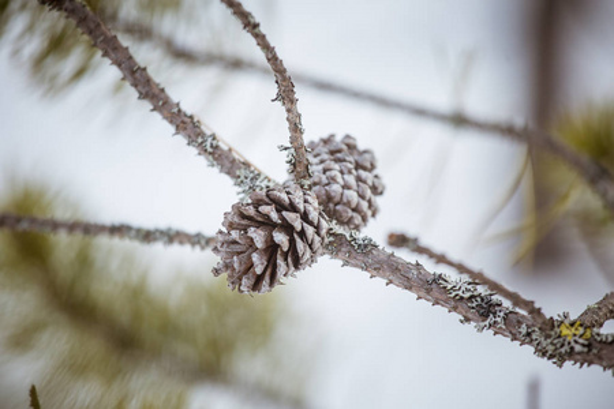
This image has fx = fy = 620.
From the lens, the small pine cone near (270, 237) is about 24 centimeters away.
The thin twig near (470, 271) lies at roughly 22 centimeters from the camera.
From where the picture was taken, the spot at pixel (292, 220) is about 24 centimeters away.
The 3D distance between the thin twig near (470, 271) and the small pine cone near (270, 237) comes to 7 centimeters.
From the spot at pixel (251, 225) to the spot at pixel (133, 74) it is 8 centimeters.
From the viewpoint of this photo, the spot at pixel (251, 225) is 24 centimeters away.
